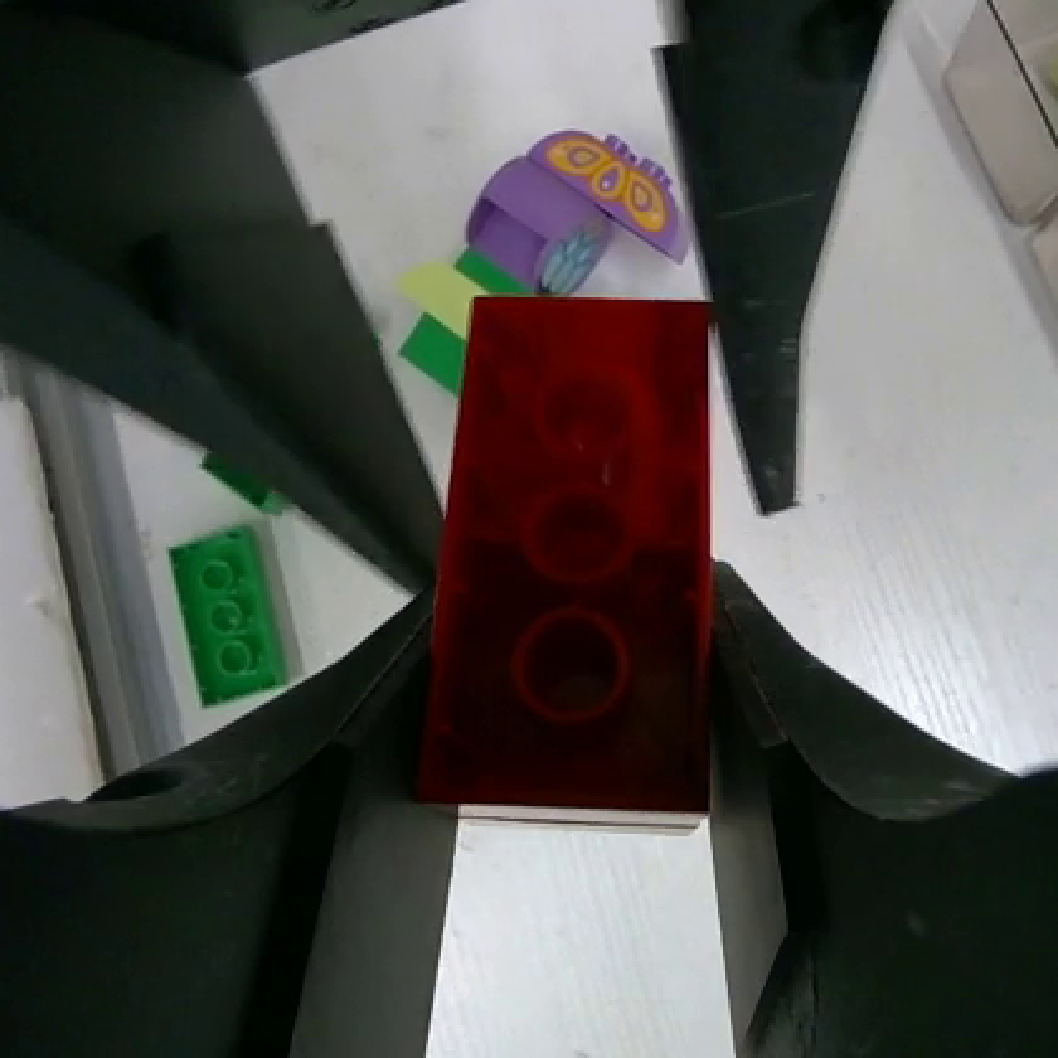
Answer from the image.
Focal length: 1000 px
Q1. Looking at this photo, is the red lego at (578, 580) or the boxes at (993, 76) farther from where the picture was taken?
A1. The boxes.

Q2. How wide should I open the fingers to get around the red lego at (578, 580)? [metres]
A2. Around 0.032 m.

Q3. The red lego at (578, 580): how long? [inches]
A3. Around 2.6 in.

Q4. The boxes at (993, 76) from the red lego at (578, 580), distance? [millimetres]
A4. Around 325 mm.

